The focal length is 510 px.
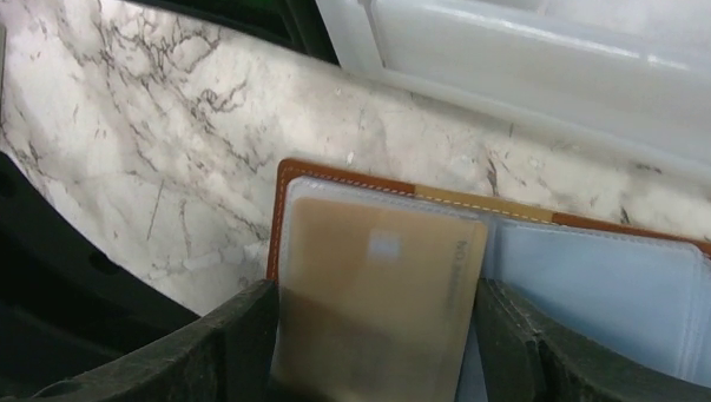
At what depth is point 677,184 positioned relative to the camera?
120 millimetres

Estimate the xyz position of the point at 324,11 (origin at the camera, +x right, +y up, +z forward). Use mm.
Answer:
(-7, 45, 125)

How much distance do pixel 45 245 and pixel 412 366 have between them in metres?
0.105

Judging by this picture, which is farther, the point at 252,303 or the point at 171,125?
the point at 171,125

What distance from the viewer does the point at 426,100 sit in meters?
0.162

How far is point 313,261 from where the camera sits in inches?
5.69

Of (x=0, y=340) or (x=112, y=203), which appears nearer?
(x=0, y=340)

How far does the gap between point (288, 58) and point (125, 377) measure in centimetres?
14.1

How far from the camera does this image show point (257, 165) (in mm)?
207

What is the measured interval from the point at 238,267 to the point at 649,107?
16.8 centimetres

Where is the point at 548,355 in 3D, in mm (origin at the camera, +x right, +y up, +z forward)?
(34, -27, 85)

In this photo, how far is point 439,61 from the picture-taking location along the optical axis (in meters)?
0.117

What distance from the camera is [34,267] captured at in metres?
0.138

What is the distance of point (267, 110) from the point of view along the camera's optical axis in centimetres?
20.2

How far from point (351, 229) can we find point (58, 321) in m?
0.083

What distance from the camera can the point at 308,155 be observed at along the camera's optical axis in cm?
19.1

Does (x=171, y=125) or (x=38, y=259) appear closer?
(x=38, y=259)

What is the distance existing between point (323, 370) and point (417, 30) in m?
0.099

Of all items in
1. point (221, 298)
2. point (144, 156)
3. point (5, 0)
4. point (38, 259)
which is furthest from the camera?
point (5, 0)

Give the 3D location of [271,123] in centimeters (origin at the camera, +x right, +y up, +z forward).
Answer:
(-3.2, 3.0, 20.1)

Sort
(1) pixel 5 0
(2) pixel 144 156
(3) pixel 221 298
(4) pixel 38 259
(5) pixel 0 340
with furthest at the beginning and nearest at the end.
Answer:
(1) pixel 5 0 > (2) pixel 144 156 > (3) pixel 221 298 > (4) pixel 38 259 > (5) pixel 0 340

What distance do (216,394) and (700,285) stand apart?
0.111m

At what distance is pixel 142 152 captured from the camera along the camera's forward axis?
25.2cm
